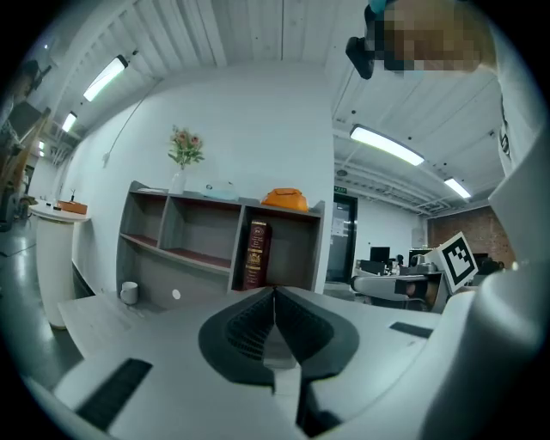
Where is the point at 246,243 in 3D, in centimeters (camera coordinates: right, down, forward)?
(-10.4, 8.2, 45.4)

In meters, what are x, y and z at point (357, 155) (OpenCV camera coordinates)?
(1.518, -1.223, 2.029)

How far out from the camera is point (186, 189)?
21.55 inches

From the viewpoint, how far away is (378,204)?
3.076 m

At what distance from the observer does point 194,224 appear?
0.528 m

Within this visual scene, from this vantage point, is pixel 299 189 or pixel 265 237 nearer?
pixel 265 237

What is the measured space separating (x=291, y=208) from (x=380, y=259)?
290.4 cm

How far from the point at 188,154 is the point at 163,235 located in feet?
1.183

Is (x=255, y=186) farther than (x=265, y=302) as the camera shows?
Yes

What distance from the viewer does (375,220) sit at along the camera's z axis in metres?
3.012

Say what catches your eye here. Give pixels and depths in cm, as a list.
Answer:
- book [255, 253]: 35.6 cm

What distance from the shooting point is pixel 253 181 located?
0.555m

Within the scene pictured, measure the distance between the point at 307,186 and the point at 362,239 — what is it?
322.9 cm

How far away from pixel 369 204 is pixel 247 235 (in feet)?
12.310

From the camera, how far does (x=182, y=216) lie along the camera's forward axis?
19.88 inches

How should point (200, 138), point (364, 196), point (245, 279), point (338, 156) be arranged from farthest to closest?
1. point (364, 196)
2. point (338, 156)
3. point (200, 138)
4. point (245, 279)

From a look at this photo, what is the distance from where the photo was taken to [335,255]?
3028mm

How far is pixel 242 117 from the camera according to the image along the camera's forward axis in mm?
623
